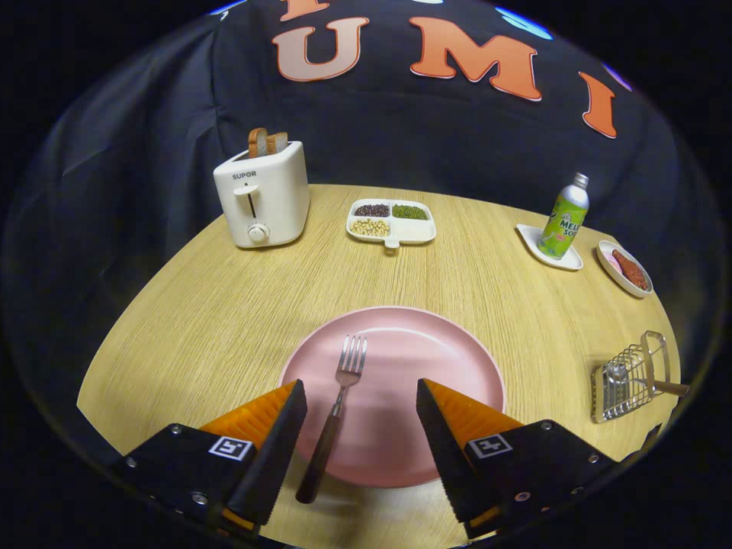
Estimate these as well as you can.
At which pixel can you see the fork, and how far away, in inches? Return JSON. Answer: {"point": [334, 412], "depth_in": 6.6}
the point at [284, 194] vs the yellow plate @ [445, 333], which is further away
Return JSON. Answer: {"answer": null}
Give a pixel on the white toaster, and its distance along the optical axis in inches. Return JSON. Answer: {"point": [261, 197], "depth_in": 12.7}
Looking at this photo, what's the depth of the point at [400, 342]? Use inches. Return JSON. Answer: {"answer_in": 9.6}
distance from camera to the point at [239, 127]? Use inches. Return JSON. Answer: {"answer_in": 23.4}
